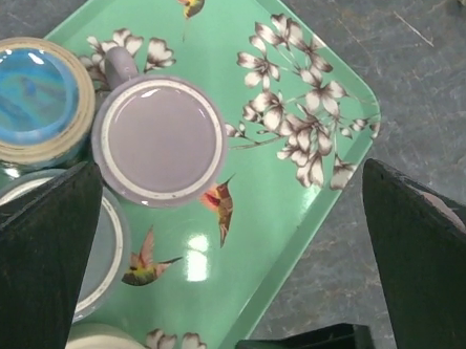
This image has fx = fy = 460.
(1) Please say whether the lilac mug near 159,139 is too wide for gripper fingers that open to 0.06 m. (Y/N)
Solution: Y
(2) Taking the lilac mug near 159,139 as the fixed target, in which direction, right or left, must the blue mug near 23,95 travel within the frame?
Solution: Right
